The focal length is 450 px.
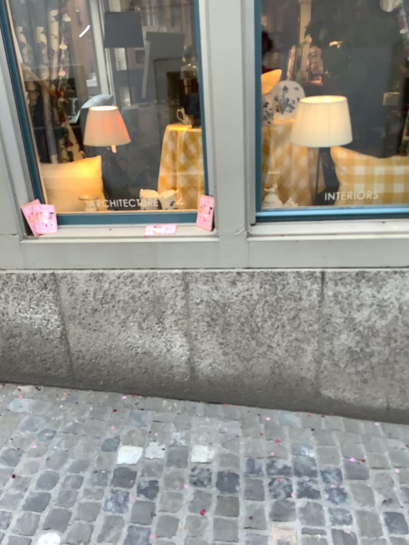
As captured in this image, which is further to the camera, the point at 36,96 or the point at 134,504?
the point at 36,96

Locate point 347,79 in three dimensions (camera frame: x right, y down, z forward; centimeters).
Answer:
(94, -123, 293)

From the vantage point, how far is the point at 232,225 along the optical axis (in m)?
1.95

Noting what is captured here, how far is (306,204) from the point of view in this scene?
7.23ft

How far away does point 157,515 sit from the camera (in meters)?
1.69

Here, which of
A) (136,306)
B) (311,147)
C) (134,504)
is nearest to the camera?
(134,504)

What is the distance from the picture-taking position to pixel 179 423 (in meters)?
2.13

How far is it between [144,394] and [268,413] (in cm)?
64

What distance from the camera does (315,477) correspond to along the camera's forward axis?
1.88 metres

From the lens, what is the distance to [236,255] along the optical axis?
200 centimetres

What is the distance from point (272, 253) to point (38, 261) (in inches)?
43.5

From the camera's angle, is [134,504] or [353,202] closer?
[134,504]

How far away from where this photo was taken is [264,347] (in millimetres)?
2141

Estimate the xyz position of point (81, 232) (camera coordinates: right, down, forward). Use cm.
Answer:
(-58, -16, 212)

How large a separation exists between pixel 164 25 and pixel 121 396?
8.44 feet

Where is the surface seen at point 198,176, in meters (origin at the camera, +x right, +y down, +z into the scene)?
(-0.03, -0.44, 2.20)

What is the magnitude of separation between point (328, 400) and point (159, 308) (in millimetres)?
951

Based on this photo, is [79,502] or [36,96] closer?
[79,502]

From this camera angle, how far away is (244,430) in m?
2.11

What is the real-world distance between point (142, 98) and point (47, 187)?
58.1 inches

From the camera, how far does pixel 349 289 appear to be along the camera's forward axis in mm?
1985

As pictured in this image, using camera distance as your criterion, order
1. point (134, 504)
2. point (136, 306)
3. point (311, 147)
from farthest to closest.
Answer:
point (136, 306)
point (311, 147)
point (134, 504)

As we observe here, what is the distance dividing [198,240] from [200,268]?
130mm
